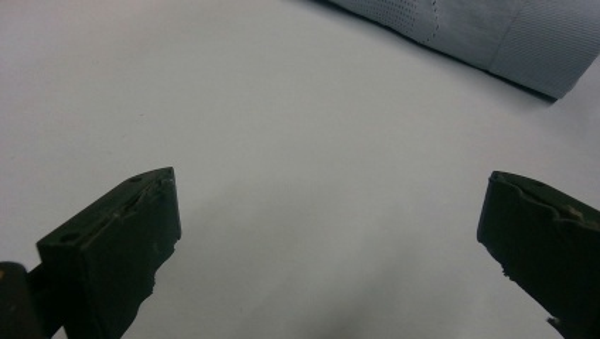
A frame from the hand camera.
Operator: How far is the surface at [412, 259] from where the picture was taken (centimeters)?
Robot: about 15.1cm
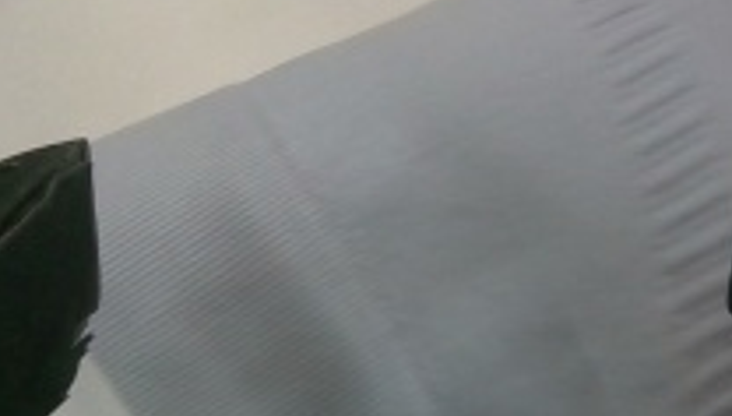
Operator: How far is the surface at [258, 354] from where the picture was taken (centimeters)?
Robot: about 17.6cm
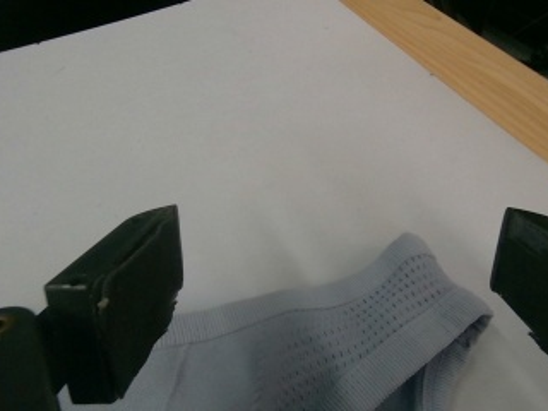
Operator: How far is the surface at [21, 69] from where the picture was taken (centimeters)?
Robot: about 29.9cm
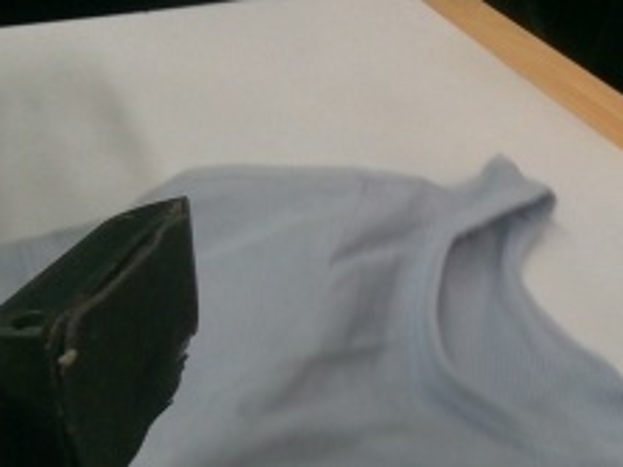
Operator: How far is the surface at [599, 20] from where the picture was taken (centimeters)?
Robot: about 146.9cm
